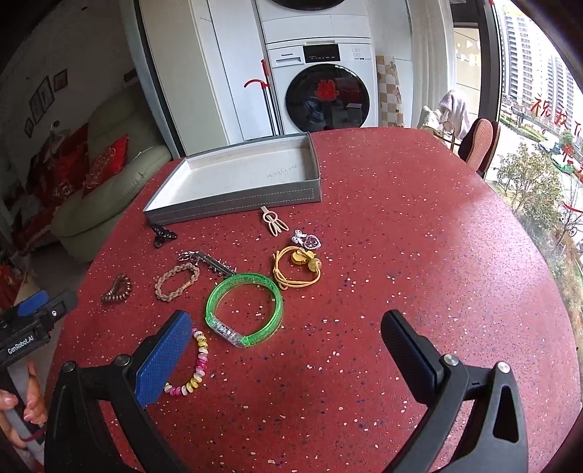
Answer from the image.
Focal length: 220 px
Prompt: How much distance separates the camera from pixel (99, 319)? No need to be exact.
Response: 23 cm from the camera.

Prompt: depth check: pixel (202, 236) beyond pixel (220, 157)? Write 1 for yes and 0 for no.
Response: 0

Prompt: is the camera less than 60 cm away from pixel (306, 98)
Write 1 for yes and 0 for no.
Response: 0

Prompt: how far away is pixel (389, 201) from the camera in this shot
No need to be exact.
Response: That's 28 cm.

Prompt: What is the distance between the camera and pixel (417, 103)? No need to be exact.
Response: 91 cm.

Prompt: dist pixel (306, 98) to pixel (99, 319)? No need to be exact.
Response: That's roughly 134 cm.

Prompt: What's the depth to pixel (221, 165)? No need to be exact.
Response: 46 cm or so.

